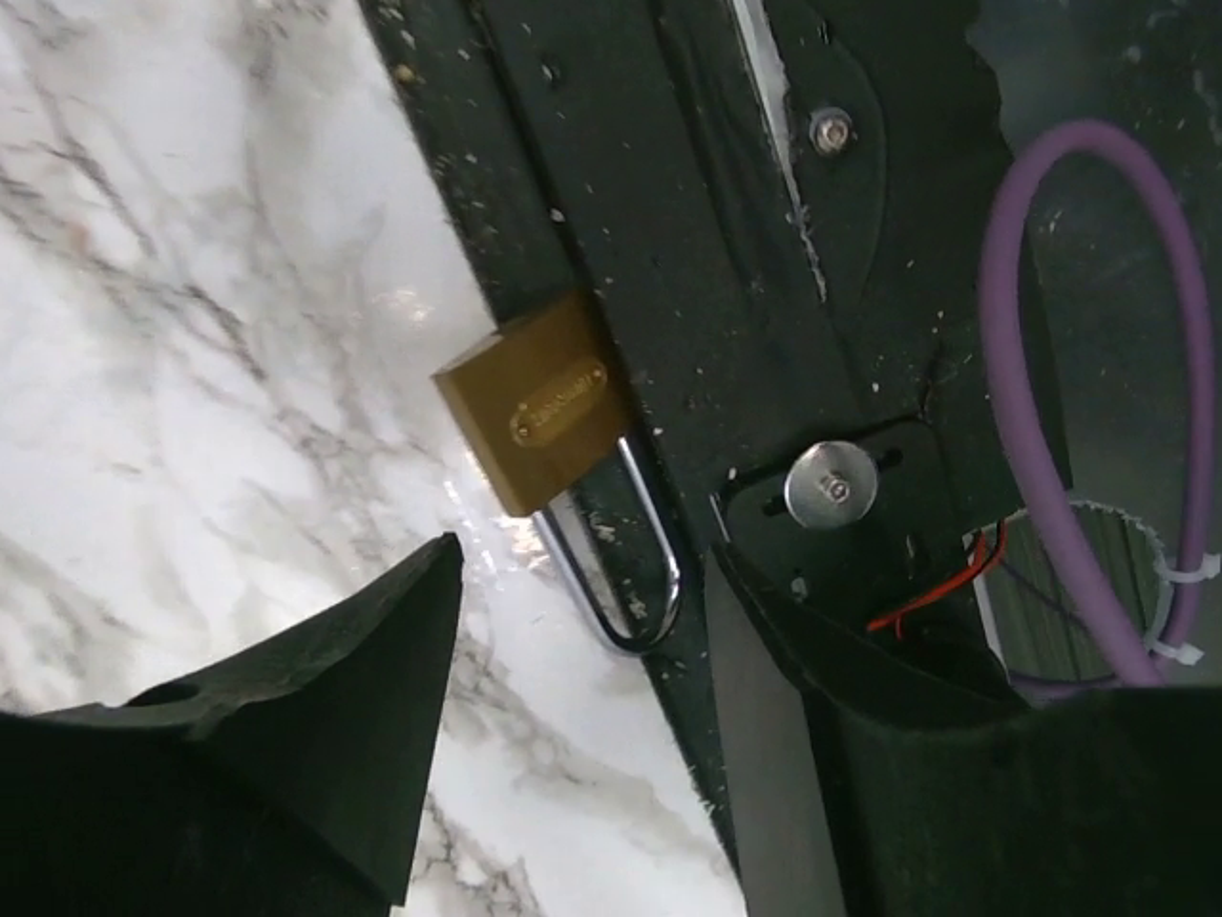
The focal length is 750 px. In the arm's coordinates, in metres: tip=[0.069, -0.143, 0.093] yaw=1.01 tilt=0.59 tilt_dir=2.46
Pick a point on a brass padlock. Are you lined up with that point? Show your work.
Brass padlock: at (537, 396)
Where the gripper would land: (574, 468)
Gap right in the picture ≈ -0.010 m
Gap up in the picture ≈ 0.021 m
Picture right, in the arm's axes = (cos(yaw), sin(yaw)) = (cos(1.01), sin(1.01)) = (0.532, 0.847)
Picture up, in the arm's axes = (-sin(yaw), cos(yaw)) = (-0.847, 0.532)
Move = gap right * picture right + gap up * picture up = -0.010 * (0.532, 0.847) + 0.021 * (-0.847, 0.532) = (-0.023, 0.003) m
Goal = tip + move = (0.069, -0.143) + (-0.023, 0.003) = (0.046, -0.140) m
Distance to move = sqrt((-0.023)^2 + 0.003^2) = 0.023 m
Lined up (within 0.02 m)? 0.023 >= 0.02, so no
